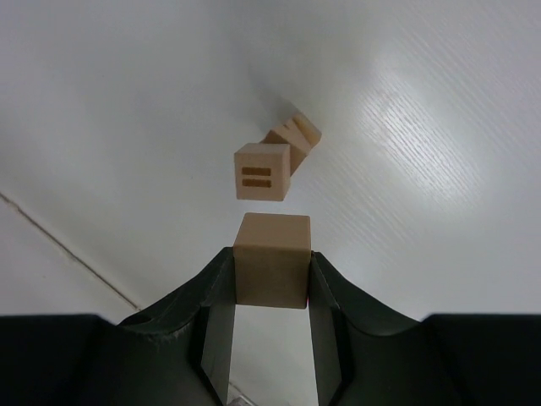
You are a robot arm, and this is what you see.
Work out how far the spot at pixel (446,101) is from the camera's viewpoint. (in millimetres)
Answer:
271mm or so.
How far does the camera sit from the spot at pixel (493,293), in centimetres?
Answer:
That's 32.9cm.
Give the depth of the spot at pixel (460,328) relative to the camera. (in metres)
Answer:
0.033m.
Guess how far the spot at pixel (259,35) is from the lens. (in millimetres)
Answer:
278mm, roughly.
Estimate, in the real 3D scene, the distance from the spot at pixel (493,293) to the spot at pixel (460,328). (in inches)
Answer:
Estimated: 14.3in.
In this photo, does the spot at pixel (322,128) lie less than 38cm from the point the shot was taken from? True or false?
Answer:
True.
